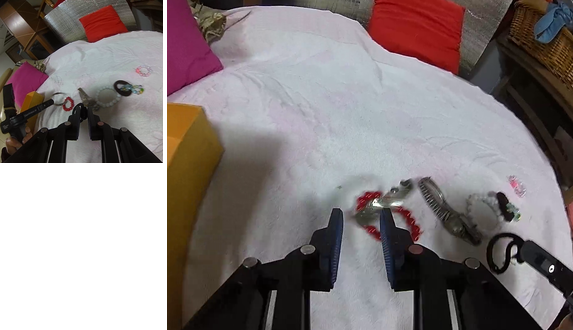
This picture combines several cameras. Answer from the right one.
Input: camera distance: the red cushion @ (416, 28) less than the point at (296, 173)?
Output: No
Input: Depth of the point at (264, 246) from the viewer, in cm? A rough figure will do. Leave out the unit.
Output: 13
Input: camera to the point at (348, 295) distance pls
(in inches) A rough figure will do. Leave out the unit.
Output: 5
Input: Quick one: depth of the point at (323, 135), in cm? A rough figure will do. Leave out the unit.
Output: 21
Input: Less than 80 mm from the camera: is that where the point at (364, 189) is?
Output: No
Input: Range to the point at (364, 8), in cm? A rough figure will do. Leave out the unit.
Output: 64
